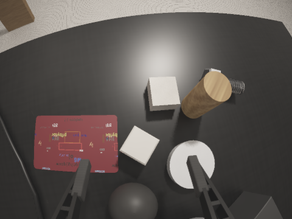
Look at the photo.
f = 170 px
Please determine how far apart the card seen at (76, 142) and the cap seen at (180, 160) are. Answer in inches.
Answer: 3.8 in.
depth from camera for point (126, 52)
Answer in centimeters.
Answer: 17.8 cm.
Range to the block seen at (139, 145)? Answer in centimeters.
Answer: 12.9 cm.
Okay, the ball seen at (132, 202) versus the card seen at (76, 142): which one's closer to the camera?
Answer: The ball.
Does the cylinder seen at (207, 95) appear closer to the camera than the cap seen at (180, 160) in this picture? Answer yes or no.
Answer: Yes.
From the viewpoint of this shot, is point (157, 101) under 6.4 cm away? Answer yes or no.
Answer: No.
